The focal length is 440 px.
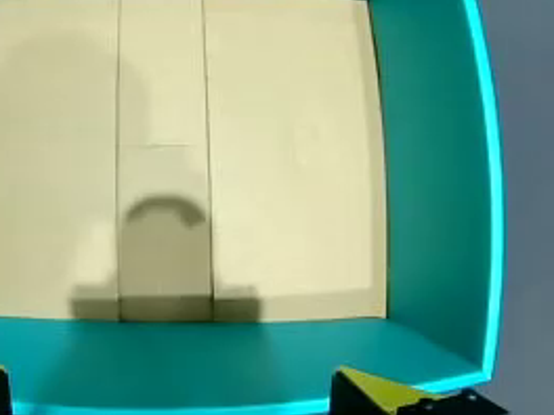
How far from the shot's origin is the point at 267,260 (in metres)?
0.33

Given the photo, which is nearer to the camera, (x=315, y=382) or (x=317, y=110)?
(x=315, y=382)

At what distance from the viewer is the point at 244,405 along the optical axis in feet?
0.64

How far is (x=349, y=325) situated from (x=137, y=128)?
0.710 feet

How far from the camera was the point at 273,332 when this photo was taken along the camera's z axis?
0.30 metres

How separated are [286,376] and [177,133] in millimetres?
190

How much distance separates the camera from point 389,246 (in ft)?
1.16

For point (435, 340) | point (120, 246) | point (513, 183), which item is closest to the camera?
point (435, 340)

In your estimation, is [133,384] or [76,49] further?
[76,49]

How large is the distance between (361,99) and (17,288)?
12.16 inches

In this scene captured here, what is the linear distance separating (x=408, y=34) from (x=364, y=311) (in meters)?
0.21

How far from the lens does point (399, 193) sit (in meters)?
0.34

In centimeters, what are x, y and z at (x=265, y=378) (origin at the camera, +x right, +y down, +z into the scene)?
(-0.4, 9.2, 22.8)

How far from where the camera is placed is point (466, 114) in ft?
0.81

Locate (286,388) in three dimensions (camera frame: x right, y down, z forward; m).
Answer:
(0.008, 0.093, 0.216)

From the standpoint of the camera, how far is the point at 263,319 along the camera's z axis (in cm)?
33.0

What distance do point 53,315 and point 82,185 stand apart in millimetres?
102

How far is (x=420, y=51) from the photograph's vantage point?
0.29 meters

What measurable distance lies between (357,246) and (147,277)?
0.16 metres

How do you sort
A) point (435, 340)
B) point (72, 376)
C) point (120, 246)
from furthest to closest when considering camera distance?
1. point (120, 246)
2. point (435, 340)
3. point (72, 376)

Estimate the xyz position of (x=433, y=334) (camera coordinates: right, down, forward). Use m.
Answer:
(0.110, 0.085, 0.284)

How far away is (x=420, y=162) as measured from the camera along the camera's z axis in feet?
1.00

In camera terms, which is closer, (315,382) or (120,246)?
(315,382)
